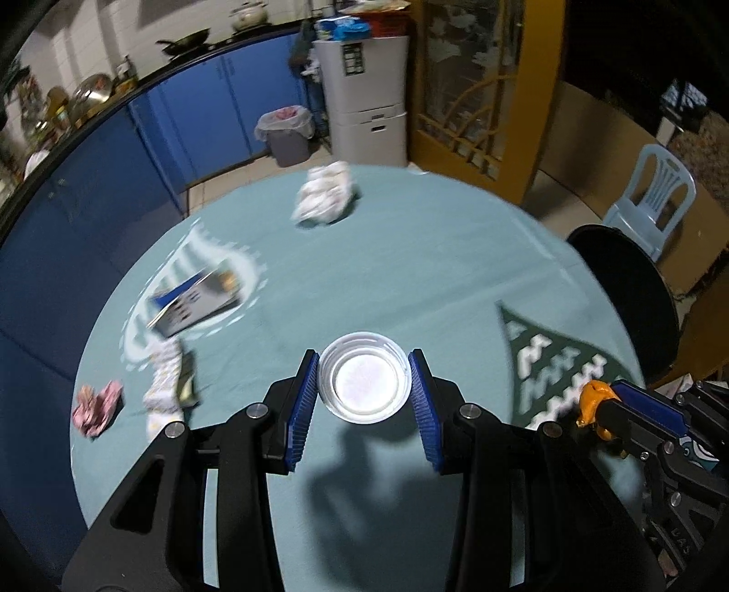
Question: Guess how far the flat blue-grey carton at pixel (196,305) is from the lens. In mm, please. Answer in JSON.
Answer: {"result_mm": 193}

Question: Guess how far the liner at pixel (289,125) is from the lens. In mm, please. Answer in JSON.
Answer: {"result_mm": 1229}

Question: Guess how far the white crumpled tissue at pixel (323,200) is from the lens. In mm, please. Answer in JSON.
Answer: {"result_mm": 247}

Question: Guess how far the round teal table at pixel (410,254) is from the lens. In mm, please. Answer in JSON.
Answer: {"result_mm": 229}

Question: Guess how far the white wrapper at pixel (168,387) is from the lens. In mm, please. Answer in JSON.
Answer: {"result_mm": 150}

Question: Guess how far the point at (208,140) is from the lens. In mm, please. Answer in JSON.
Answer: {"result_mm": 1272}

